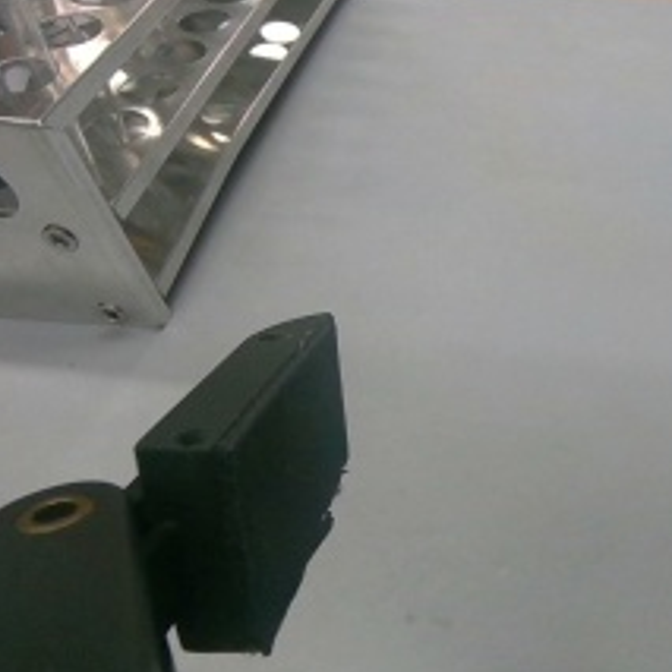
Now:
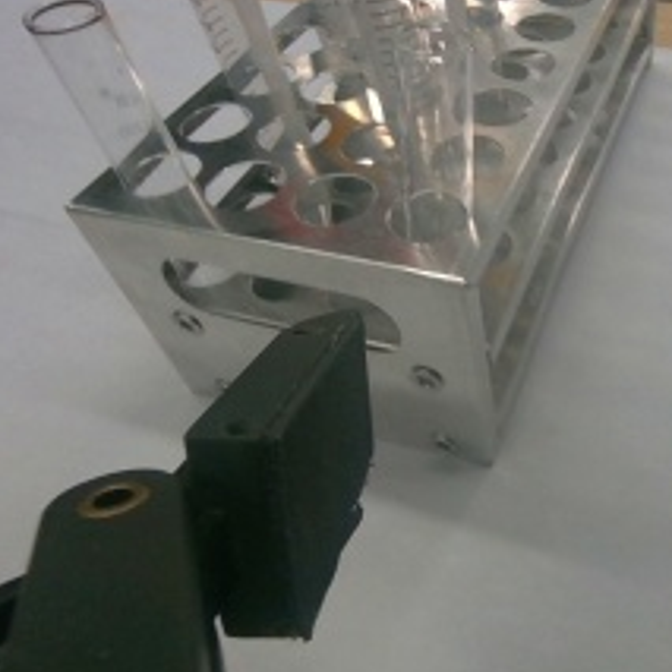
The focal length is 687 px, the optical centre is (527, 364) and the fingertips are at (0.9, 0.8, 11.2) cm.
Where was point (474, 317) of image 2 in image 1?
[70, 161]
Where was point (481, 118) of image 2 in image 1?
out of view
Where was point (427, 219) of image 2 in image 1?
[16, 81]
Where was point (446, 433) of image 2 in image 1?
[111, 301]
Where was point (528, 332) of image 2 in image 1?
[192, 210]
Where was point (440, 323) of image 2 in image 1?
[39, 171]
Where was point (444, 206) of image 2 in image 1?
[34, 68]
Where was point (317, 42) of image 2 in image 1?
out of view
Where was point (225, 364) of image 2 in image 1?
out of view
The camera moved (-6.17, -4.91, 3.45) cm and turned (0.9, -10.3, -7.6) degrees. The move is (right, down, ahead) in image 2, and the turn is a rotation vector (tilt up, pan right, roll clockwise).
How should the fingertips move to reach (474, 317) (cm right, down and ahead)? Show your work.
Same point in image 1: (70, 161)
Lens distortion: small
Without the rotation = (70, 161) rotated by (-0.9, 10.3, 7.6) degrees = (258, 145)
Disparity in x = 258 − 474 = -216 px
Pixels from centre = 258 − 527 = -269 px
Depth = (focal length × move right − pixels from centre × move ahead) ÷ disparity = (687 × (-6.17) − (-269) × 3.45) ÷ (-216) = (-4238.79 − (-928.05)) ÷ (-216) = -3310.74 ÷ (-216) = 15.3 cm
Right of the camera = (x − centre x) × depth ÷ focal length = (474 − 527) × 15.3 ÷ 687 = -1.2 cm
Down from the camera = (y − centre y) × depth ÷ focal length = (317 − 364) × 15.3 ÷ 687 = -1.0 cm
From the fingertips = (right, down, depth) − fingertips = (-1.2, -1.0, 15.3) − (0.9, 0.8, 11.2) = (-2.1, -1.8, 4.1) cm
If I closed now, would that point be between the fingertips? no
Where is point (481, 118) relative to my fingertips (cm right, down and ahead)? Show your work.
Same point in image 1: out of view, so can't triangulate
Estimated depth ≈ 17.8 cm
Right of the camera = (x − centre x) × depth ÷ focal length = (481 − 527) × 17.8 ÷ 687 = -1.2 cm
Down from the camera = (y − centre y) × depth ÷ focal length = (118 − 364) × 17.8 ÷ 687 = -6.4 cm
From the fingertips = (right, down, depth) − fingertips = (-1.2, -6.4, 17.8) − (0.9, 0.8, 11.2) = (-2.1, -7.2, 6.6) cm
If I closed now, would that point be between the fingertips? no
